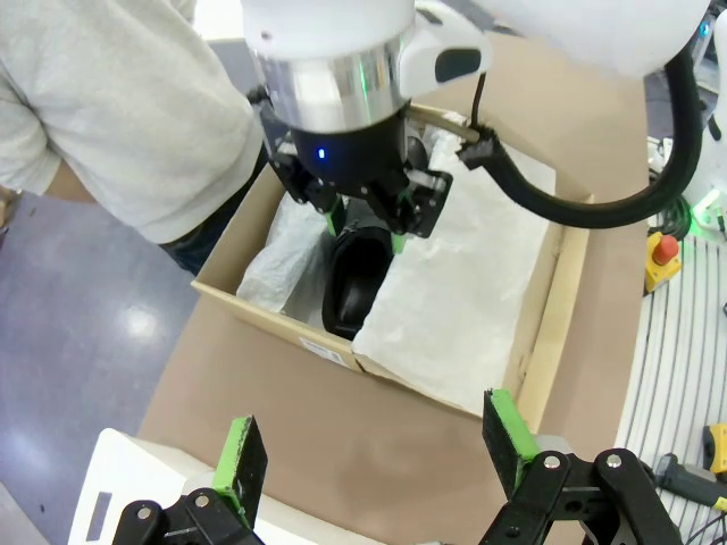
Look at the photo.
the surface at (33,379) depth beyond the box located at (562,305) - 1.261 m
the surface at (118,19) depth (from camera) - 0.429 m
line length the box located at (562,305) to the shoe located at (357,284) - 0.251 m
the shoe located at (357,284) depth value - 0.455 m
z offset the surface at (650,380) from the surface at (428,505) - 0.112 m
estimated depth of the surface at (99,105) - 0.478 m
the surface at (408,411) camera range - 0.474 m
